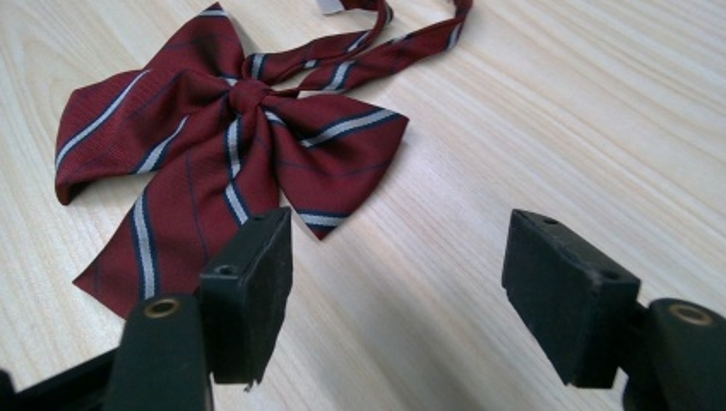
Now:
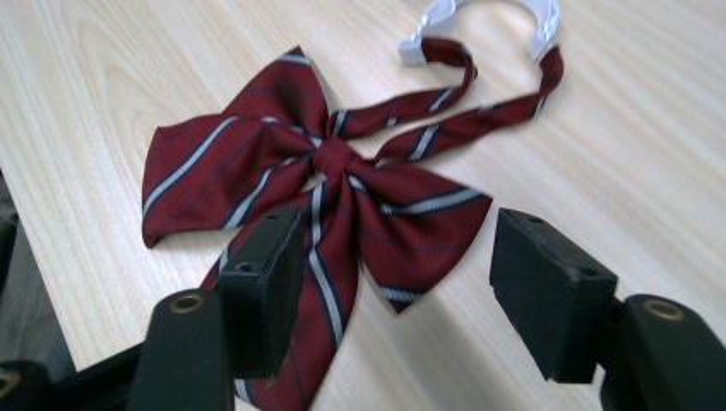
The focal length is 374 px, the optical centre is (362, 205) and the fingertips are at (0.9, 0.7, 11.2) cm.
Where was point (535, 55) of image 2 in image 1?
out of view
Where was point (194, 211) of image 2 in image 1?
[106, 158]
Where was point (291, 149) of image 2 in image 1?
[207, 92]
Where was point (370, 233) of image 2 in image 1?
[288, 162]
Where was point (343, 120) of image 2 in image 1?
[260, 64]
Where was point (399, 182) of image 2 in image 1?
[313, 108]
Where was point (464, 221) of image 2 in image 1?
[381, 141]
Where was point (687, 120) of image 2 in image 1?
[595, 40]
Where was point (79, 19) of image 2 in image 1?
out of view
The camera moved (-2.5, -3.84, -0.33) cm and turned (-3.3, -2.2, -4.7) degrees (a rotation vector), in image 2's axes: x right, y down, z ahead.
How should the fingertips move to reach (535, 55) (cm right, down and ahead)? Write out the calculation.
Match in image 1: out of view, so can't triangulate
Depth by eye ≈ 18.2 cm
Right of the camera = (x - centre x) × depth / focal length = (535 - 362) × 18.2 / 374 = 8.4 cm
Down from the camera = (y - centre y) × depth / focal length = (55 - 205) × 18.2 / 374 = -7.3 cm
Offset = (right, down, depth) - fingertips = (8.4, -7.3, 18.2) - (0.9, 0.7, 11.2) = (7.5, -8.0, 7.0) cm
Between the fingers? no
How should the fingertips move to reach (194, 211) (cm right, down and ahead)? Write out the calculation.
Match in image 1: (106, 158)
Lens distortion: small
Corrected for the turn = (106, 158) rotated by (3.3, 2.2, 4.7) degrees = (130, 117)
Shift in y = 117 - 211 = -94 px
Pixels from centre = 117 - 205 = -88 px
Depth = (focal length × move down - pixels from centre × move ahead) / shift = (374 × (-3.84) - (-88) × (-0.33)) / (-94) = (-1436.16 - 29.04) / (-94) = -1465.2 / (-94) = 15.6 cm
Right of the camera = (x - centre x) × depth / focal length = (194 - 362) × 15.6 / 374 = -7.0 cm
Down from the camera = (y - centre y) × depth / focal length = (211 - 205) × 15.6 / 374 = 0.3 cm
Offset = (right, down, depth) - fingertips = (-7.0, 0.3, 15.6) - (0.9, 0.7, 11.2) = (-7.9, -0.4, 4.4) cm
Between the fingers? no
